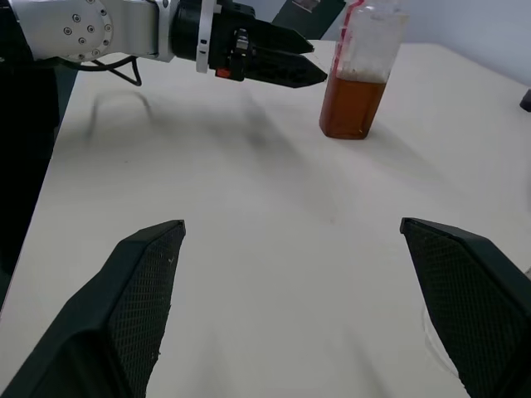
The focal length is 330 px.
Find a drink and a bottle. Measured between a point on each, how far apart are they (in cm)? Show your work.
Drink: pixel (351, 103), depth ≈ 35.2 cm
Bottle: pixel (367, 47), depth ≈ 31.6 cm
Gap across the image ≈ 4.4 cm
Depth gap = 35.2 - 31.6 = 3.6 cm
Total distance = sqrt(gap across the image^2 + depth gap^2) = sqrt(4.4^2 + 3.6^2) = 5.7 cm
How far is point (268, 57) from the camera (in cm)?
29.2
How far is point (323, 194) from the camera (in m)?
0.30
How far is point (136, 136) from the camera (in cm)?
33.8
